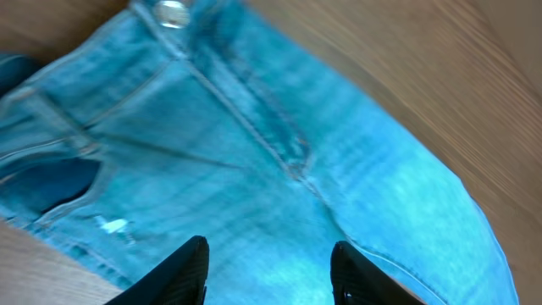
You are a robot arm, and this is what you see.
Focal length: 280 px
the point at <146, 49> distance from viewpoint - 22 centimeters
depth reading for the point at <474, 188> - 45 centimeters
the point at <402, 77> depth estimate - 34 centimeters
the point at <519, 225> ↔ the point at <474, 188> distance - 19 centimeters
